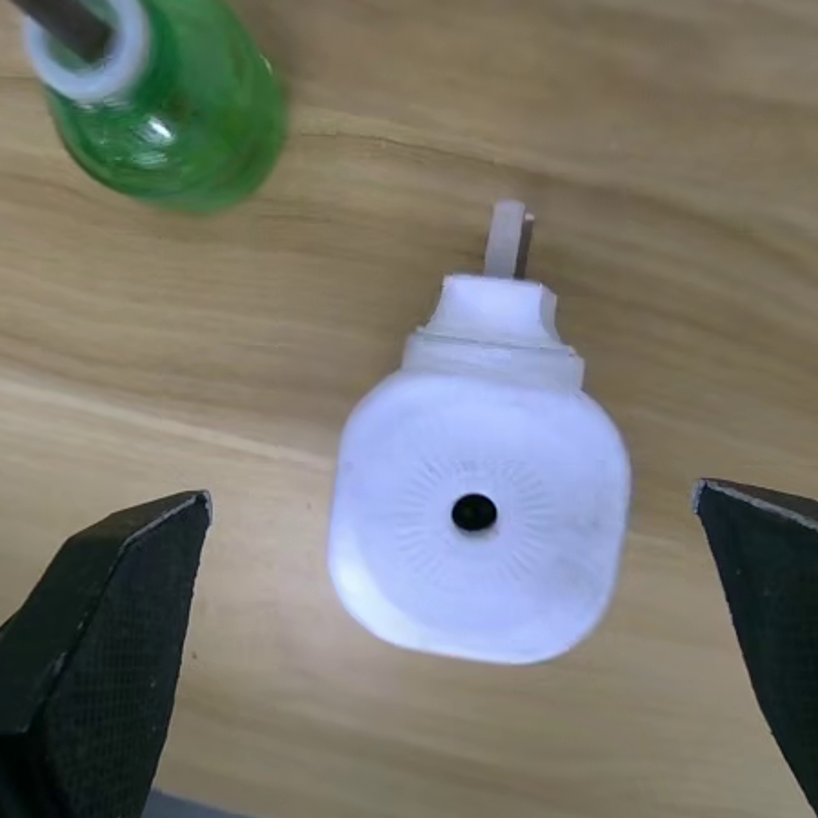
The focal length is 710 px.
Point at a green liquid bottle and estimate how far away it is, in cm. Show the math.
Location: (173, 122)
Edge pixels: (59, 132), (271, 73)
Size in the image = √((271 − 59)² + (132 − 73)²) = 220 px
Physical size ≈ 4.4 cm
Distance from the camera = focal length × physical size ÷ size in the image = 710 × 4.4 ÷ 220 = 14.2 cm
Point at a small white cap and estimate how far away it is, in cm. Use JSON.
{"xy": [109, 77], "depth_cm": 11.4}
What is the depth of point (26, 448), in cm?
18.1
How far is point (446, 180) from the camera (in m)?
0.158
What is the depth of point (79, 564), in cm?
7.3
